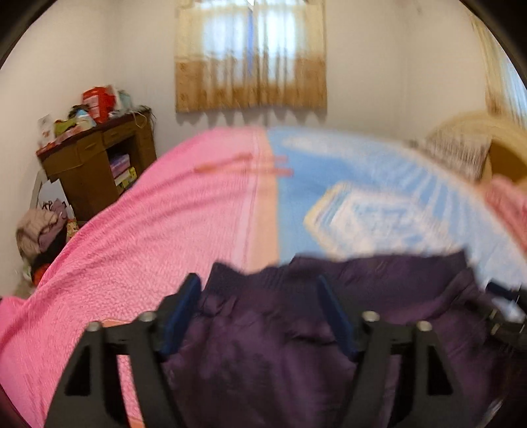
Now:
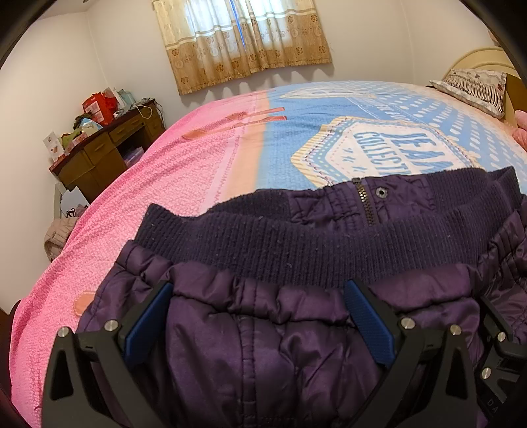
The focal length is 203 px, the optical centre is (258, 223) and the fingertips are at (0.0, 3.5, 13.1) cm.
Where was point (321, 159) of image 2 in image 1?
[328, 222]
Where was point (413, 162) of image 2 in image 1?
[397, 231]
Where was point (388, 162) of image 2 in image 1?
[378, 230]
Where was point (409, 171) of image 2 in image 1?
[394, 240]
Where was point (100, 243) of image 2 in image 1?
[120, 268]
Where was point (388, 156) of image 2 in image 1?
[379, 225]
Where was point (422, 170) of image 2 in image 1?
[403, 239]
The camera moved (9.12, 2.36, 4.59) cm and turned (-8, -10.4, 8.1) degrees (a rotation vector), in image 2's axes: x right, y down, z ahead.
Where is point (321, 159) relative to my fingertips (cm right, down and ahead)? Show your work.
Match in image 1: (328, 222)
Lens distortion: small
Corrected for the turn = (328, 222) rotated by (8, 10.4, -8.1) degrees = (371, 178)
Parallax in x = 371 - 321 = 50 px
Pixels from centre = 371 - 258 = 113 px
Depth = (focal length * move right - pixels from centre * move ahead) / parallax = (203 * 9.12 - 113 * 4.59) / 50 = (1851.36 - 518.67) / 50 = 1332.69 / 50 = 26.7 cm
Right of the camera ≈ 8.8 cm
Down from the camera ≈ -9.1 cm
From the fingertips = (right, down, depth) - fingertips = (8.8, -9.1, 26.7) - (0.0, 3.5, 13.1) = (8.8, -12.6, 13.6) cm
Between the fingers? no
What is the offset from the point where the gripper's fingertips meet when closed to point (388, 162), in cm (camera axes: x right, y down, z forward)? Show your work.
Match in image 1: (378, 230)
Lens distortion: significant, but it mostly cancels in the depth
Corrected for the turn = (378, 230) rotated by (8, 10.4, -8.1) degrees = (434, 178)
Parallax in x = 434 - 388 = 46 px
Pixels from centre = 434 - 258 = 176 px
Depth = (focal length * move right - pixels from centre * move ahead) / parallax = (203 * 9.12 - 176 * 4.59) / 46 = (1851.36 - 807.84) / 46 = 1043.52 / 46 = 22.7 cm
Right of the camera ≈ 17.8 cm
Down from the camera ≈ -8.4 cm
From the fingertips = (right, down, depth) - fingertips = (17.8, -8.4, 22.7) - (0.0, 3.5, 13.1) = (17.8, -11.9, 9.6) cm
Between the fingers? no
